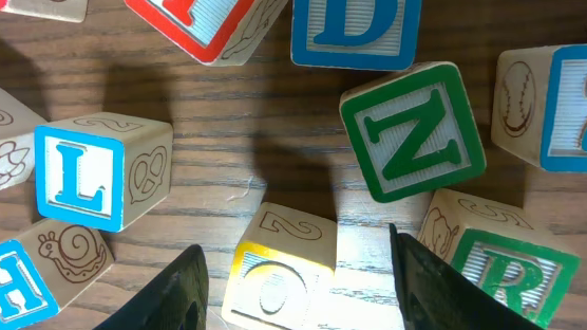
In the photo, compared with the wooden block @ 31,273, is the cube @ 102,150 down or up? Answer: Up.
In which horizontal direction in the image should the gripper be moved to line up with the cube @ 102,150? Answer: Left.
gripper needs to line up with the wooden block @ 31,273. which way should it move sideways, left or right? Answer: Left.
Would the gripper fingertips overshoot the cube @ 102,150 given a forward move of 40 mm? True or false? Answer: True.
